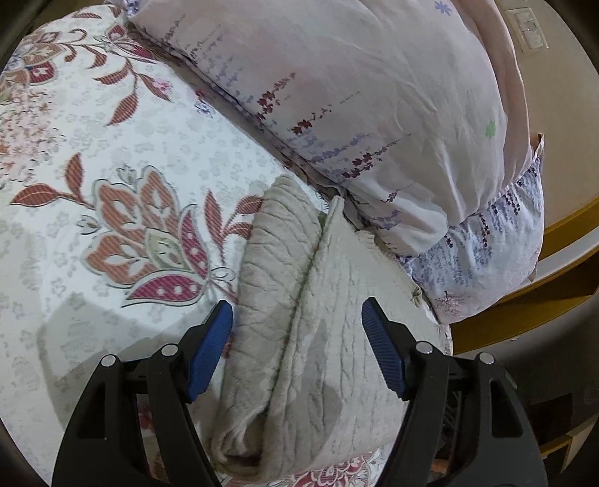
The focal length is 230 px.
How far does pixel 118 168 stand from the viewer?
92mm

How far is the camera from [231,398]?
89mm

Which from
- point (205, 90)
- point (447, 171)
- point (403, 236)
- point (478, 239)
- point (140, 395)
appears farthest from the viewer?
point (478, 239)

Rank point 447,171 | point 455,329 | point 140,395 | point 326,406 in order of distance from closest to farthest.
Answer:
point 140,395 < point 326,406 < point 447,171 < point 455,329

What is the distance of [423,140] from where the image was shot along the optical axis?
0.558ft

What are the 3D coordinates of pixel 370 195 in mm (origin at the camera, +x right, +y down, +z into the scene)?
(77, -53, 237)

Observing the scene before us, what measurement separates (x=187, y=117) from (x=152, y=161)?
54mm

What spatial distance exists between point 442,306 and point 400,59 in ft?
1.741

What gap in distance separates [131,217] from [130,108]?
8.2 cm

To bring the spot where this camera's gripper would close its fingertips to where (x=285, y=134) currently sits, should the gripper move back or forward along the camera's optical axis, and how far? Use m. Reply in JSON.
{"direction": "forward", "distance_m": 0.060}

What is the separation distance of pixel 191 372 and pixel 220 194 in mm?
112

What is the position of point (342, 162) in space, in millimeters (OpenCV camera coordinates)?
(40, -75, 200)

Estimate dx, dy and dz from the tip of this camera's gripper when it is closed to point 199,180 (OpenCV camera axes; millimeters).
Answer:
(-63, -76, 4)

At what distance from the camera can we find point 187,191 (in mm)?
125

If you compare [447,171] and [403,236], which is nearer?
[447,171]

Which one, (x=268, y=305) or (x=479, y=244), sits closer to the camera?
(x=268, y=305)

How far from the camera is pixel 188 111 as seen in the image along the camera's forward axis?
0.464 ft

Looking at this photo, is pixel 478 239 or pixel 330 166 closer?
pixel 330 166

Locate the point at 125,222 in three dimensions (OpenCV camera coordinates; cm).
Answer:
(-8.5, -1.1, 9.0)

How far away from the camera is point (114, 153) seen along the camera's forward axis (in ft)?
0.298

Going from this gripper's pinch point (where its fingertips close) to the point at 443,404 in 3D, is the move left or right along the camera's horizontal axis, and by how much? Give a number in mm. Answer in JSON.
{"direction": "right", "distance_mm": 42}

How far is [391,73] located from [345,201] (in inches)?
6.29

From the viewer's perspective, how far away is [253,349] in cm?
10.7

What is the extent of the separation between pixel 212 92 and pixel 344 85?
0.389 ft

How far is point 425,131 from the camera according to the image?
0.163 metres

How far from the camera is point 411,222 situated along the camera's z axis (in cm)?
25.9

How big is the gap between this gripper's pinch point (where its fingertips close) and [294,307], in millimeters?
8
